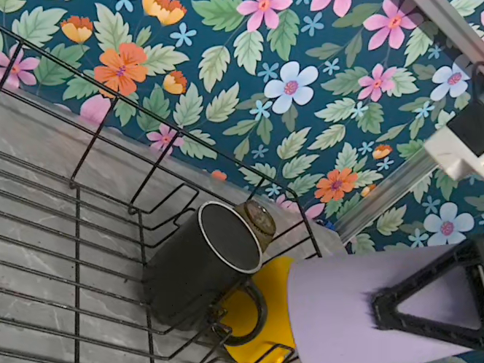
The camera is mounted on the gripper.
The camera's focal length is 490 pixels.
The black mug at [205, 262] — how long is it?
about 12.1 centimetres
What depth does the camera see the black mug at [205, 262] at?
about 44.6 centimetres
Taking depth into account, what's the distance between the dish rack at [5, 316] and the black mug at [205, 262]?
about 17.4 centimetres
